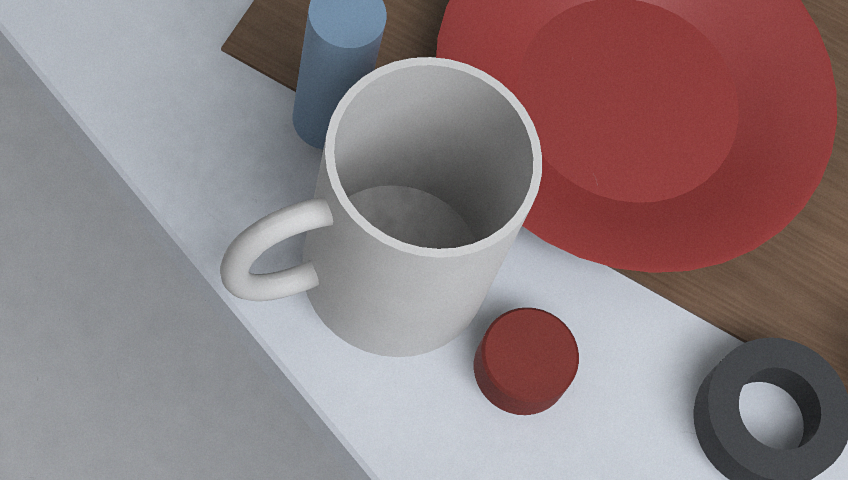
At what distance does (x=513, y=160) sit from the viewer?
0.58 metres

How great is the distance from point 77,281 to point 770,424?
3.243ft

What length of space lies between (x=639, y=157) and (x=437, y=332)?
0.12m

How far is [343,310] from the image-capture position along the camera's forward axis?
0.61m

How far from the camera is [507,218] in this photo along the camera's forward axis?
60.0cm

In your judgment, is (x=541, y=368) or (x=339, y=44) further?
(x=541, y=368)

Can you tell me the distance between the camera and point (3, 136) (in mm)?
1571

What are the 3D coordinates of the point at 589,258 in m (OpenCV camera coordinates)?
(0.063, 0.007, 0.640)

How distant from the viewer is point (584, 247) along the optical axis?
642 mm

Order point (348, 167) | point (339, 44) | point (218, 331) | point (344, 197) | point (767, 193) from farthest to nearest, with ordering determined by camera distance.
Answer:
1. point (218, 331)
2. point (767, 193)
3. point (348, 167)
4. point (339, 44)
5. point (344, 197)

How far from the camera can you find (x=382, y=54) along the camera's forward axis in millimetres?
683

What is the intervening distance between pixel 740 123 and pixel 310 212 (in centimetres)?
21.8

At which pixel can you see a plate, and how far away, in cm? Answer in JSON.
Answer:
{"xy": [660, 119], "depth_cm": 68.5}

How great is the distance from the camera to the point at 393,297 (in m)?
0.58

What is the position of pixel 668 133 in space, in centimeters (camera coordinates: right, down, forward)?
(9.9, -4.3, 68.3)

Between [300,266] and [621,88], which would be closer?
[300,266]

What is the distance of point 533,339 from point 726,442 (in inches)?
3.18

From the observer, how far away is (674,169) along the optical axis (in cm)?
67.8

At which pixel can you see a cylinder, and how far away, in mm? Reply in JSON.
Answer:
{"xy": [526, 361], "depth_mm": 624}
